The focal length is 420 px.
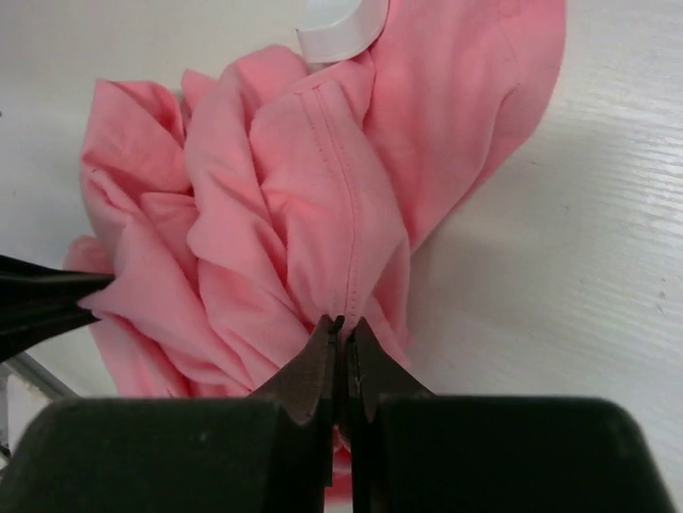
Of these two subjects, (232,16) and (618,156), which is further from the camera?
(232,16)

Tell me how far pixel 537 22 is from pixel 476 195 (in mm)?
64

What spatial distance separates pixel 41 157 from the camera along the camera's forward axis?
31.7 cm

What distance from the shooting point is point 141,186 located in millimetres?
192

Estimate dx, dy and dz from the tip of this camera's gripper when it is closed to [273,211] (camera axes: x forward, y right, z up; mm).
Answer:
(2, -24, 41)

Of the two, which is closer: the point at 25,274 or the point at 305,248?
the point at 305,248

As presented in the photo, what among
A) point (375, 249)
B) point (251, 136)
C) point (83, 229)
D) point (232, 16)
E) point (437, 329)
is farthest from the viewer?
point (83, 229)

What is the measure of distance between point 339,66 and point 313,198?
58 millimetres

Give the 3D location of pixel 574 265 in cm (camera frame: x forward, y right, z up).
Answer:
(15.8, 8.7, -0.2)

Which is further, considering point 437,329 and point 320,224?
point 437,329

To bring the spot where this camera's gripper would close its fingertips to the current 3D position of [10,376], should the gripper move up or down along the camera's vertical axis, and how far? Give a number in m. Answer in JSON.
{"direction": "down", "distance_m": 0.087}

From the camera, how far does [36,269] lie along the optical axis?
0.178 metres

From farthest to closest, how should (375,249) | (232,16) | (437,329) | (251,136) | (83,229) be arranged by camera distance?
1. (83,229)
2. (232,16)
3. (437,329)
4. (251,136)
5. (375,249)

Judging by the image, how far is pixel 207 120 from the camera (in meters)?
0.167

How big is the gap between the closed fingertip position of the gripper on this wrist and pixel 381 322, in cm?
1.4

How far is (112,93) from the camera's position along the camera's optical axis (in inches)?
7.63

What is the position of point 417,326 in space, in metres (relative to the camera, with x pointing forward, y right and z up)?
(0.193, 0.033, -0.031)

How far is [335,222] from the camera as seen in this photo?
0.141 metres

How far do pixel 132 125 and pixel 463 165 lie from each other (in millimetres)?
151

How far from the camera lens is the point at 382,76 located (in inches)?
6.65

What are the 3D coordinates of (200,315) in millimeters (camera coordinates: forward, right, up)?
(157, -55, -21)

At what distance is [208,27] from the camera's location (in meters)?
0.220

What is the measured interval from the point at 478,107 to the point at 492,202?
38mm

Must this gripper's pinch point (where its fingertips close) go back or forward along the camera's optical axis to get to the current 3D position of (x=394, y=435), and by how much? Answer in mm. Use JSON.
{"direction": "back", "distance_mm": 116}

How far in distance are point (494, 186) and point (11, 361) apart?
45.8 cm

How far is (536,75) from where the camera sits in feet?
0.493

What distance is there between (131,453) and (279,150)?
0.442 ft
